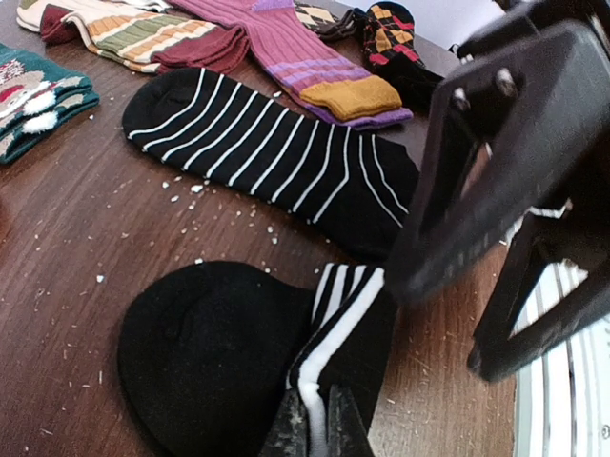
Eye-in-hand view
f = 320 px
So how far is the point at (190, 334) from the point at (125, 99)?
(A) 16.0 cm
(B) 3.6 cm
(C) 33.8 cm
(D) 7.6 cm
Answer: A
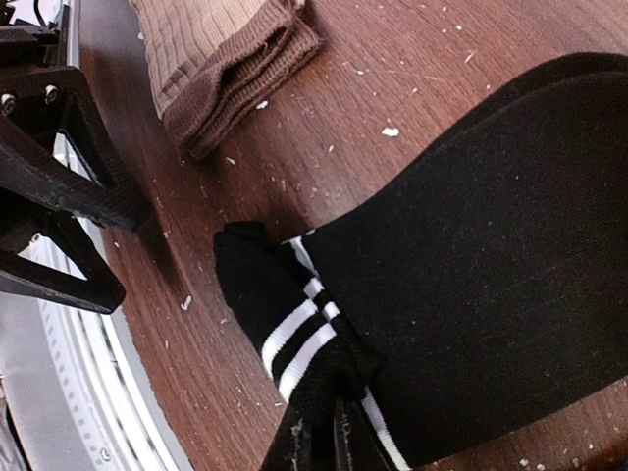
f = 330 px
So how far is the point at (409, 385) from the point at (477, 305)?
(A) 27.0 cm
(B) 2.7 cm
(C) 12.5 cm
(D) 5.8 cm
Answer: B
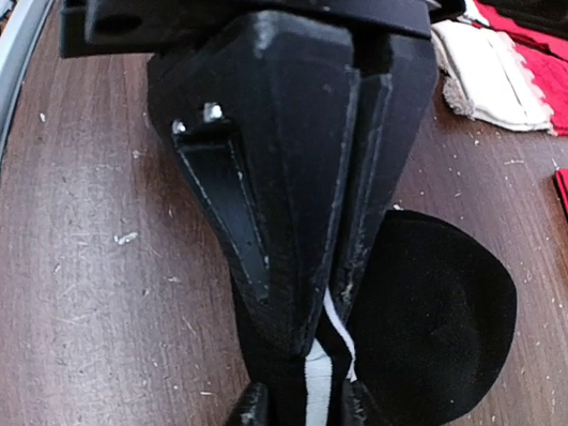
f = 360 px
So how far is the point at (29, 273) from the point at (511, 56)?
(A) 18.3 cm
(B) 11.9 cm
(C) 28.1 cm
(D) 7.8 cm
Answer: C
